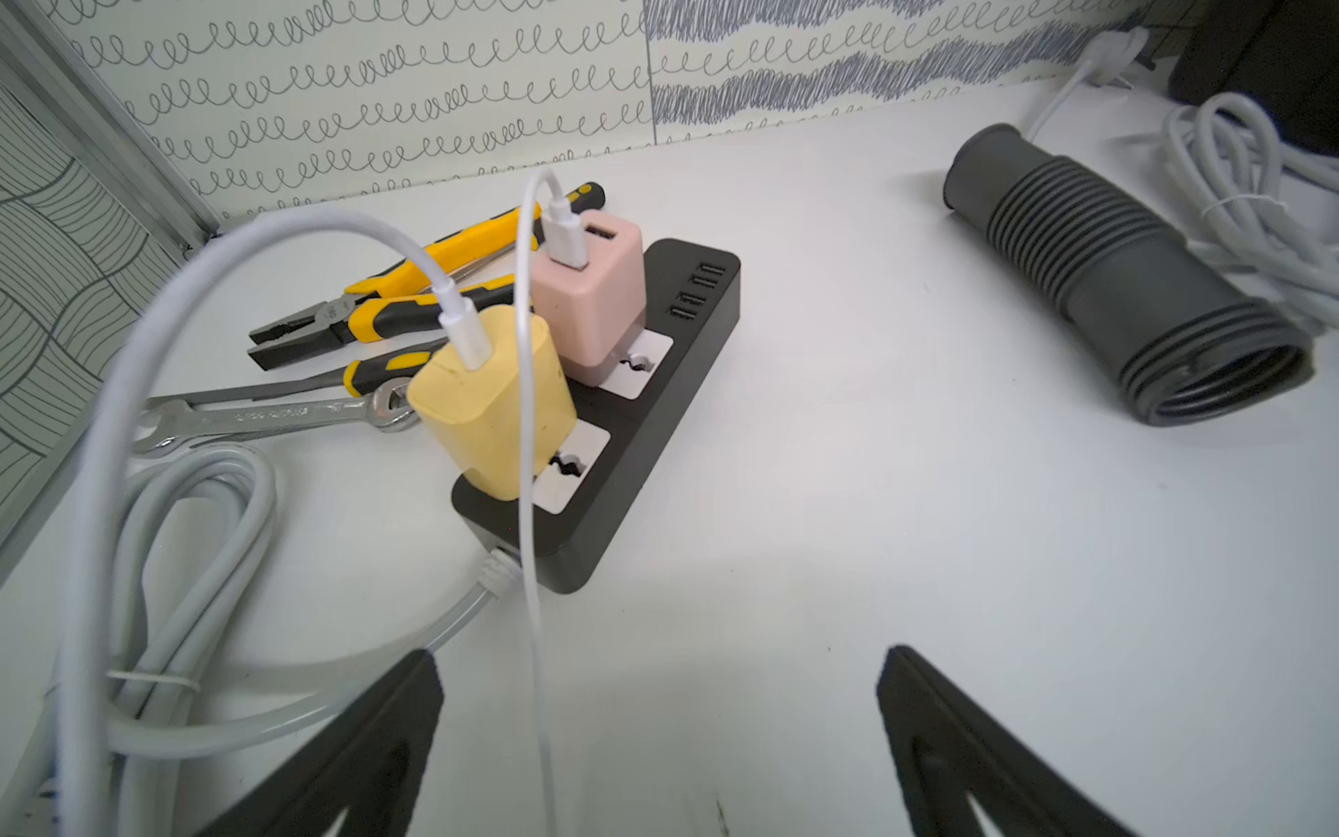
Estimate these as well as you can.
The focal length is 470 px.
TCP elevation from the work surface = 61 mm
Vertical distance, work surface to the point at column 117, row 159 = 44 mm
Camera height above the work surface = 166 mm
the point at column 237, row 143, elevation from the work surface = 32 mm
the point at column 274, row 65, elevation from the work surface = 74 mm
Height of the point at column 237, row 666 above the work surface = 0 mm
